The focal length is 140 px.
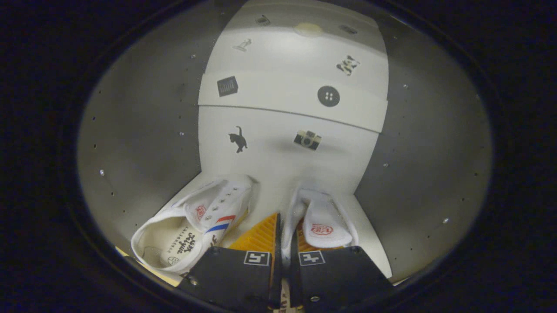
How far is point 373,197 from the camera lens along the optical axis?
0.197 meters

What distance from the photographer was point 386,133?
19.3 cm

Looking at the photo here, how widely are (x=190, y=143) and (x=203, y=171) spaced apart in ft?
0.271

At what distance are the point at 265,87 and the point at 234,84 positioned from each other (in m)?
0.054

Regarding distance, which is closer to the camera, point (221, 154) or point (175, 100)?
point (175, 100)

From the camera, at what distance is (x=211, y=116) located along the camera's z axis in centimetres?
22.0

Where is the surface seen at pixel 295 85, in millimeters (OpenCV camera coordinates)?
(20, -131, 191)

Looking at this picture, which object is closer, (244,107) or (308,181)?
(244,107)

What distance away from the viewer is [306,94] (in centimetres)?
19.7

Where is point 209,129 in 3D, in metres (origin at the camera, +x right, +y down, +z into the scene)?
(-0.136, -0.061, 0.229)

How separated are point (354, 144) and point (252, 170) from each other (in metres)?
0.194

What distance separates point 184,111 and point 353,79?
0.284 meters

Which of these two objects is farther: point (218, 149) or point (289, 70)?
point (218, 149)

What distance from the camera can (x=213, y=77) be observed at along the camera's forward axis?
183 mm

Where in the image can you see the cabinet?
(143, 130)

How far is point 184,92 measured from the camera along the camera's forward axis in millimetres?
154

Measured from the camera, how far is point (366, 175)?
24.0 centimetres

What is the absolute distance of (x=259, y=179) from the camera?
258 millimetres
